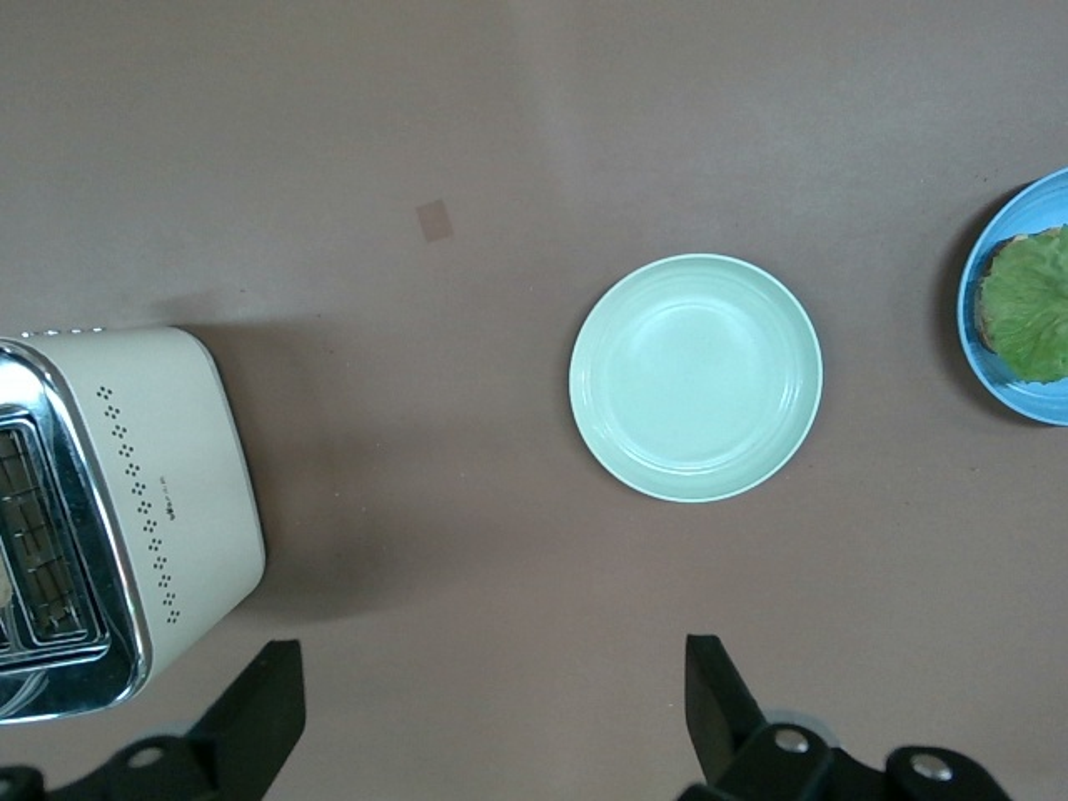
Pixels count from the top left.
Would taping a card over the right half of the image leave the mint-green plate at (695,359) mostly uncovered?
=> no
Sweeping sideways from the photo's centre, which direction gets you to the toaster at (130,541) before you hit the edge, right or left?
=> left
